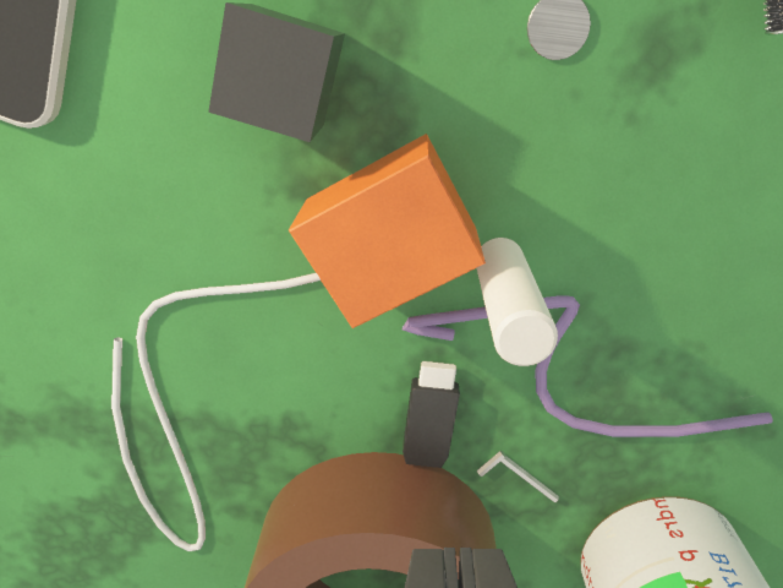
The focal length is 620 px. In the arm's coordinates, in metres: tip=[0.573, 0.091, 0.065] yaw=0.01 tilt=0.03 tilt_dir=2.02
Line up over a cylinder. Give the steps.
Cylinder: at (515, 305)
Going straight down, the gripper lands at: (435, 286)
Error right in the picture ≈ 0.022 m
Error up in the picture ≈ 0.021 m (as if seen from straight overhead; perspective puts the point's pixel below the landing spot)
Picture right, in the arm's axes = (cos(yaw), sin(yaw)) = (cos(0.01), sin(0.01)) = (1.000, 0.010)
Picture up, in the arm's axes = (-sin(yaw), cos(yaw)) = (-0.010, 1.000)
Move = error right * picture right + error up * picture up = 0.022 * (1.000, 0.010) + 0.021 * (-0.010, 1.000) = (0.022, 0.021) m
New position = tip + move = (0.573, 0.091) + (0.022, 0.021) = (0.595, 0.112) m
Distance to move = sqrt(0.022^2 + 0.021^2) = 0.030 m
Lined up already (within 0.02 m)? 0.030 >= 0.02, so no
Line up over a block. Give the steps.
Block: at (388, 233)
Going straight down, the gripper lands at: (435, 286)
Error right in the picture ≈ -0.017 m
Error up in the picture ≈ 0.034 m
Picture right, in the arm's axes = (cos(yaw), sin(yaw)) = (cos(0.01), sin(0.01)) = (1.000, 0.010)
Picture up, in the arm's axes = (-sin(yaw), cos(yaw)) = (-0.010, 1.000)
Move = error right * picture right + error up * picture up = -0.017 * (1.000, 0.010) + 0.034 * (-0.010, 1.000) = (-0.017, 0.034) m
New position = tip + move = (0.573, 0.091) + (-0.017, 0.034) = (0.556, 0.125) m
Distance to move = sqrt((-0.017)^2 + 0.034^2) = 0.038 m
Lined up already (within 0.02 m)? 0.038 >= 0.02, so no
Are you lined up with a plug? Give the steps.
Plug: at (431, 415)
Going straight down, the gripper lands at: (435, 286)
Error right in the picture ≈ -0.001 m
Error up in the picture ≈ -0.055 m
Picture right, in the arm's axes = (cos(yaw), sin(yaw)) = (cos(0.01), sin(0.01)) = (1.000, 0.010)
Picture up, in the arm's axes = (-sin(yaw), cos(yaw)) = (-0.010, 1.000)
Move = error right * picture right + error up * picture up = -0.001 * (1.000, 0.010) + (-0.055) * (-0.010, 1.000) = (0.000, -0.055) m
New position = tip + move = (0.573, 0.091) + (0.000, -0.055) = (0.573, 0.036) m
Distance to move = sqrt(0.000^2 + (-0.055)^2) = 0.055 m
Lined up (within 0.02 m)? 0.055 >= 0.02, so no
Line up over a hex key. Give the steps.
Hex key: at (518, 471)
Going straight down, the gripper lands at: (435, 286)
Error right in the picture ≈ 0.040 m
Error up in the picture ≈ -0.089 m
Picture right, in the arm's axes = (cos(yaw), sin(yaw)) = (cos(0.01), sin(0.01)) = (1.000, 0.010)
Picture up, in the arm's axes = (-sin(yaw), cos(yaw)) = (-0.010, 1.000)
Move = error right * picture right + error up * picture up = 0.040 * (1.000, 0.010) + (-0.089) * (-0.010, 1.000) = (0.041, -0.089) m
New position = tip + move = (0.573, 0.091) + (0.041, -0.089) = (0.614, 0.002) m
Distance to move = sqrt(0.041^2 + (-0.089)^2) = 0.098 m
Lined up already (within 0.02 m)? 0.098 >= 0.02, so no
